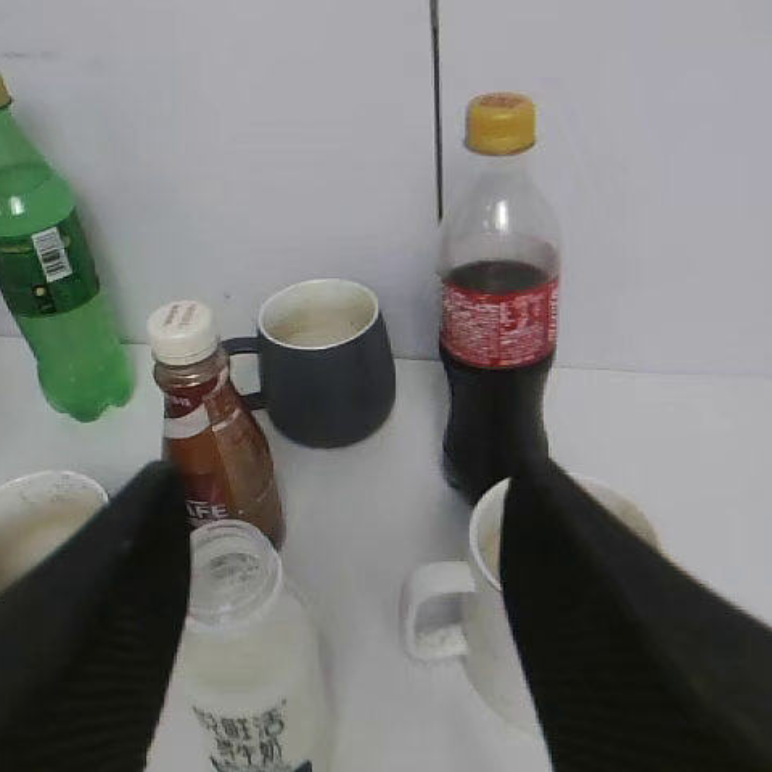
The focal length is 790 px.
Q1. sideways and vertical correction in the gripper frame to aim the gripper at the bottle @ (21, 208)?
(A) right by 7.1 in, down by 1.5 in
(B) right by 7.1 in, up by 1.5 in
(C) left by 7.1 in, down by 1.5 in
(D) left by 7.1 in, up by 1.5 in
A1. (C)

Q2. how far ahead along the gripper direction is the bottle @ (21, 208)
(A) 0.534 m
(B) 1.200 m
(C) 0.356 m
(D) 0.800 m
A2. (C)

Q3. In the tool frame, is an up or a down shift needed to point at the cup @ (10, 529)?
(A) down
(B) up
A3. (A)

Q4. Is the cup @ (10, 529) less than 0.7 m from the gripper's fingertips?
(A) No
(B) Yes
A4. (B)

